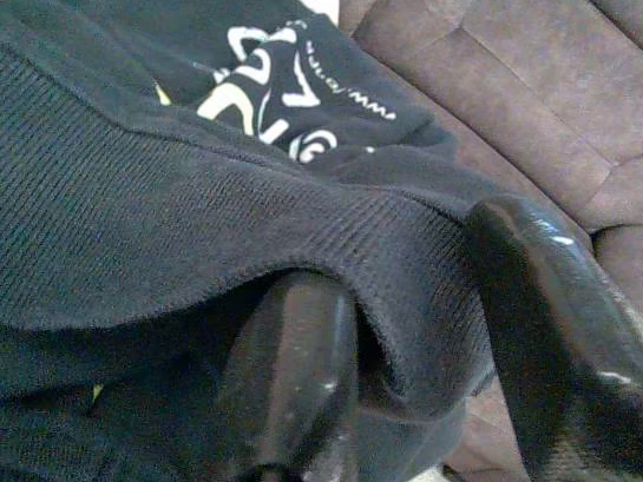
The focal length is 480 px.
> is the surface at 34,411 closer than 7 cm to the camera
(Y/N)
N
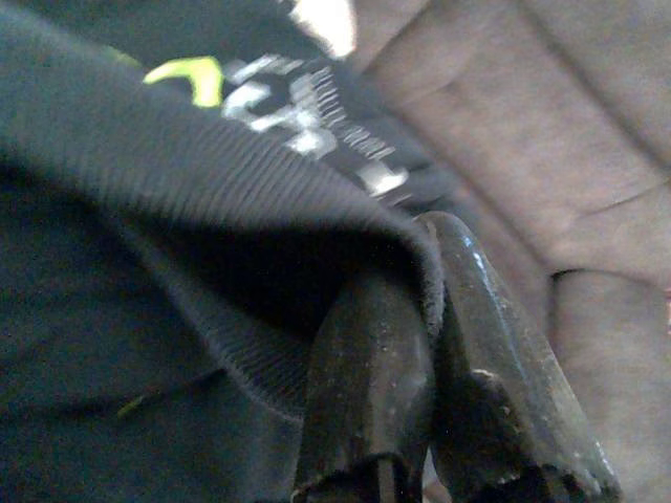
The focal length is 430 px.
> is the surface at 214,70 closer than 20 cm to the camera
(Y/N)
Y
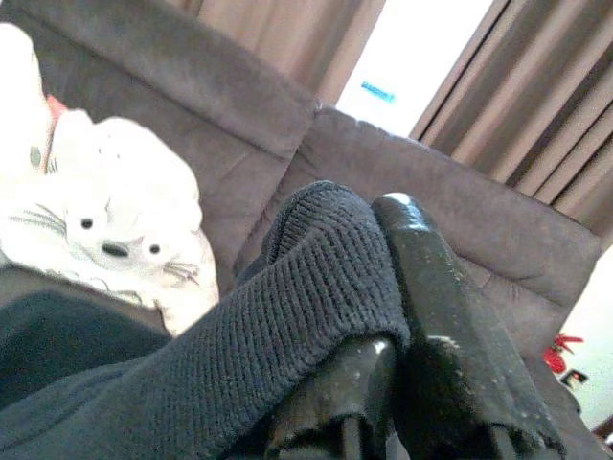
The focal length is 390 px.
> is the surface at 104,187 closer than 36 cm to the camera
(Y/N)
N
